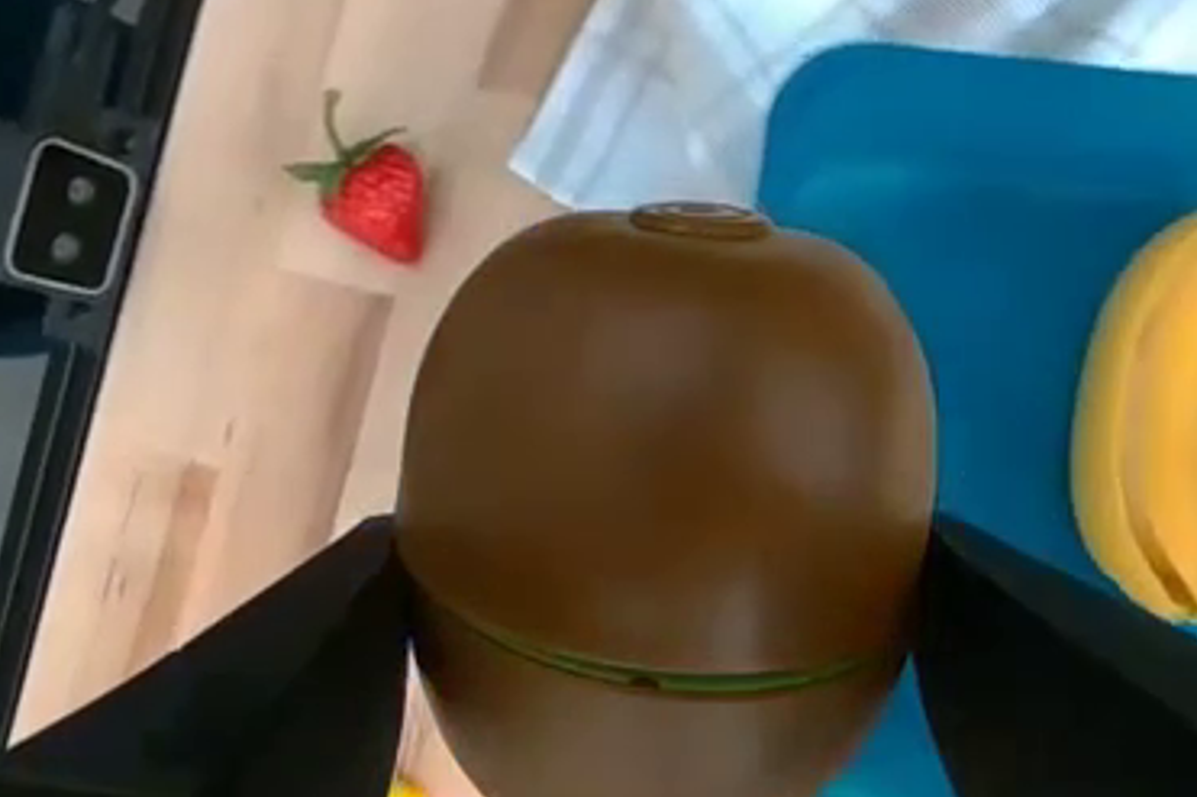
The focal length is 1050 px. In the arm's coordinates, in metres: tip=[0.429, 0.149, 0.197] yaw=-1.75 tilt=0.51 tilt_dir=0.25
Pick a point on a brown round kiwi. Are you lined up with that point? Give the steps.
Brown round kiwi: at (669, 575)
Spot straight below the gripper: (672, 562)
Gap right in the image ≈ 0.003 m
Gap up in the image ≈ 0.001 m
Image right, in the arm's axes = (cos(yaw), sin(yaw)) = (cos(-1.75), sin(-1.75)) = (-0.178, -0.984)
Image up, in the arm's axes = (-sin(yaw), cos(yaw)) = (0.984, -0.178)
Move = gap right × image right + gap up × image up = 0.003 × (-0.178, -0.984) + 0.001 × (0.984, -0.178) = (0.000, -0.003) m
Goal = tip + move = (0.429, 0.149) + (0.000, -0.003) = (0.429, 0.146) m
Distance to move = √(0.000² + (-0.003)²) = 0.003 m
Lined up (within 0.02 m)? 0.003 < 0.02, so yes
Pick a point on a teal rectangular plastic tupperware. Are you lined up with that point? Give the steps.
Teal rectangular plastic tupperware: at (988, 285)
Spot straight below the gripper: (672, 562)
Gap right in the image ≈ 0.060 m
Gap up in the image ≈ 0.062 m
Image right, in the arm's axes = (cos(yaw), sin(yaw)) = (cos(-1.75), sin(-1.75)) = (-0.178, -0.984)
Image up, in the arm's axes = (-sin(yaw), cos(yaw)) = (0.984, -0.178)
Move = gap right × image right + gap up × image up = 0.060 × (-0.178, -0.984) + 0.062 × (0.984, -0.178) = (0.050, -0.070) m
Goal = tip + move = (0.429, 0.149) + (0.050, -0.070) = (0.479, 0.079) m
Distance to move = √(0.050² + (-0.070)²) = 0.086 m
Lined up (within 0.02 m)? 0.086 ≥ 0.02, so no
